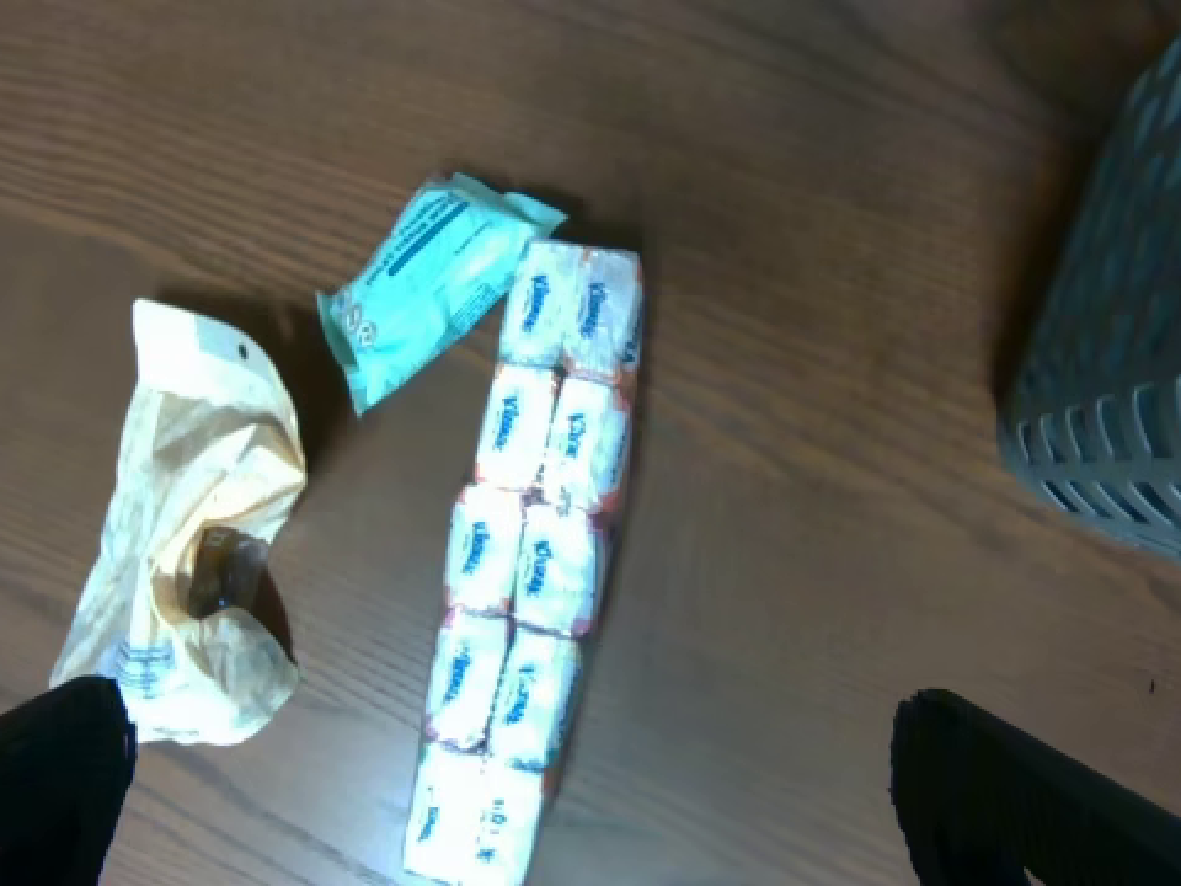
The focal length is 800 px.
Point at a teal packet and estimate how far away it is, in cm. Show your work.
Location: (436, 279)
Endpoints: (344, 369), (506, 194)
Size in the image = √((506 - 344)² + (369 - 194)²) = 238 px
Actual size ≈ 11.2 cm
Distance = focal length × actual size / size in the image = 800 × 11.2 / 238 = 37.6 cm
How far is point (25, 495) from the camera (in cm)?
42.9
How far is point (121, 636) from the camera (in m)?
0.374
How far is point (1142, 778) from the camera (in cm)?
36.2
